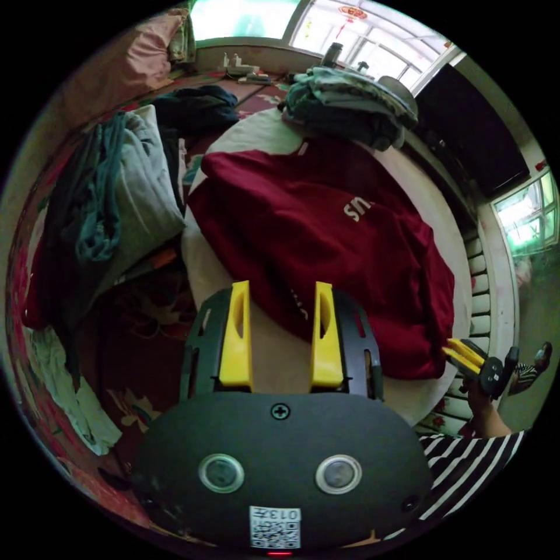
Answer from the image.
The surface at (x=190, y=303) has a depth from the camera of 26.5 cm.
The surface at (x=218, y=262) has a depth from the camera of 23.4 cm.
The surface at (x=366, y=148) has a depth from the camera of 31.8 cm.
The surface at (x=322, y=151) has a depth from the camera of 30.8 cm.
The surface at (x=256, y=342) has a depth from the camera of 22.4 cm.
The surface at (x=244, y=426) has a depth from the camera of 4.1 cm.
